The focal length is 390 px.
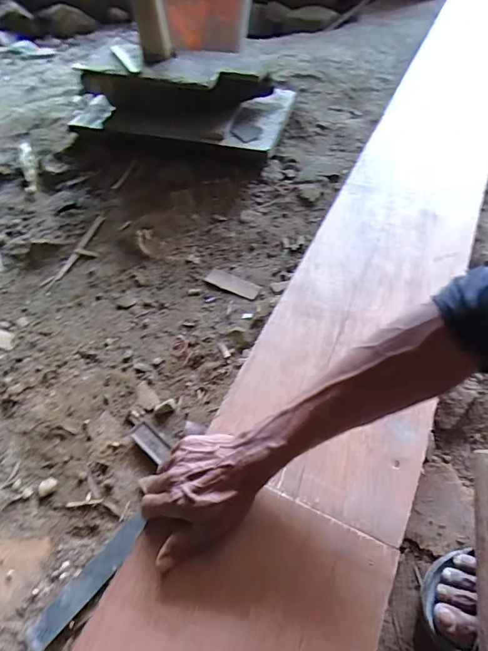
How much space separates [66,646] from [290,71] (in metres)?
1.240

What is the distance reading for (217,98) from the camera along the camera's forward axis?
2.786 feet

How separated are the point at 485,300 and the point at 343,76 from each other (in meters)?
1.001

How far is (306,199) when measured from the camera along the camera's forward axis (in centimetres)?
83.0

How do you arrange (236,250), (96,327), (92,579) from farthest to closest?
(236,250) → (96,327) → (92,579)

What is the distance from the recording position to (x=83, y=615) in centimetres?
45.4

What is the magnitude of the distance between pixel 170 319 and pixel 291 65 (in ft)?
2.702

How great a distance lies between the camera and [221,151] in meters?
0.854

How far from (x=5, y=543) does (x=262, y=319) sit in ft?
1.542

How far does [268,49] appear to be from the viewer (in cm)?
113.2

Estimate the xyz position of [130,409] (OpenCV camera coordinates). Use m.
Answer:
(-0.172, 0.127, 0.598)

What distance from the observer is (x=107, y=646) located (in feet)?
1.131

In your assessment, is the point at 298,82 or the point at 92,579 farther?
the point at 298,82

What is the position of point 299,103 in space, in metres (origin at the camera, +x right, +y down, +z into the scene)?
(0.138, -0.548, 0.973)

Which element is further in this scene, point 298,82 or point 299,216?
point 298,82

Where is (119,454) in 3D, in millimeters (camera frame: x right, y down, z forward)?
(-174, 182, 553)

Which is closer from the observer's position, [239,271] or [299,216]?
[239,271]

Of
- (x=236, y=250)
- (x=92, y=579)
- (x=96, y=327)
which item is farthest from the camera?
(x=236, y=250)

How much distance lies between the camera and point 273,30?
1297 mm

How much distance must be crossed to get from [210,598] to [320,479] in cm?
15.6

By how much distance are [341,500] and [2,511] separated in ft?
1.421

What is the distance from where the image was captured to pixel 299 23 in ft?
4.231

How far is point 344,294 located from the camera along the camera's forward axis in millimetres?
583
